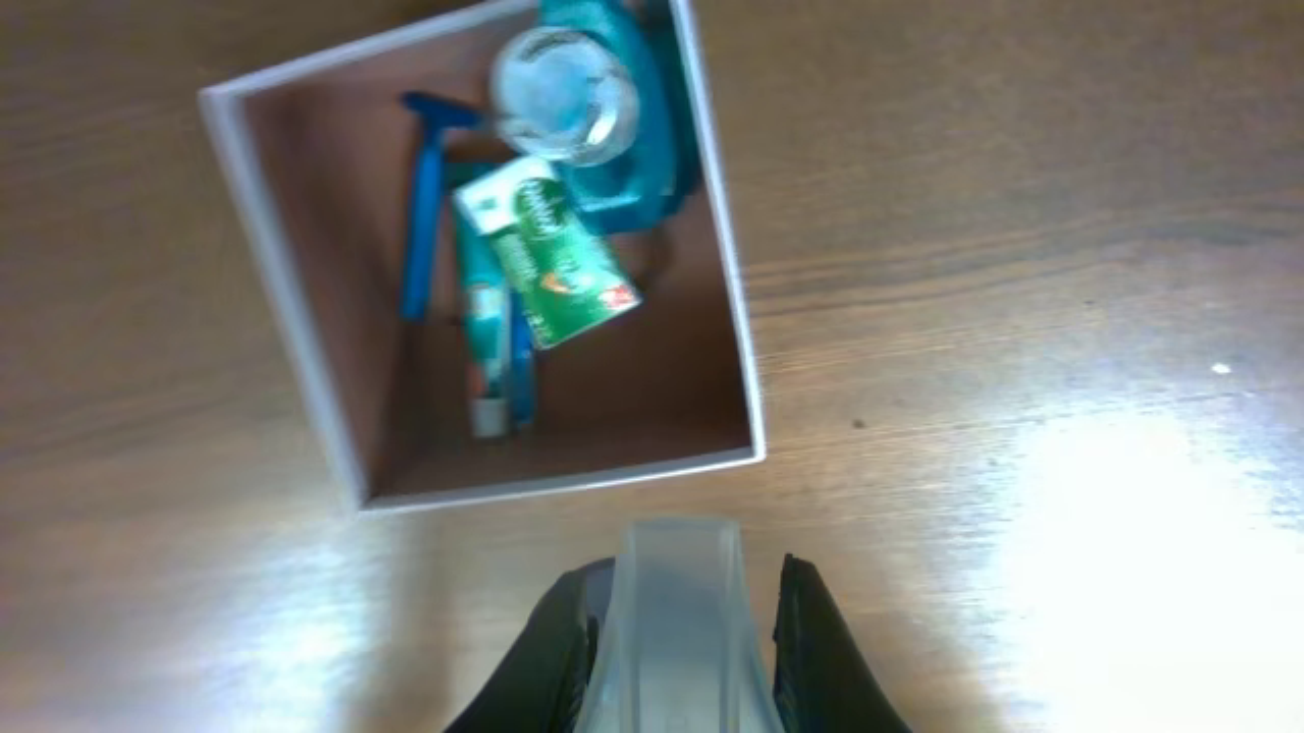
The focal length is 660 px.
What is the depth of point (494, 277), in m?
0.342
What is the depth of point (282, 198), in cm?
29.1
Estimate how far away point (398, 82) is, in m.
0.310
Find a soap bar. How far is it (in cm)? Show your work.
Pixel: (563, 273)
Opposite edges: (501, 168), (591, 327)
Apparent span = √((591 − 501)² + (327 − 168)²) = 183 px
Physical span ≈ 8.6 cm
Depth = focal length × physical span ÷ apparent span = 660 × 8.6 ÷ 183 = 31.0 cm
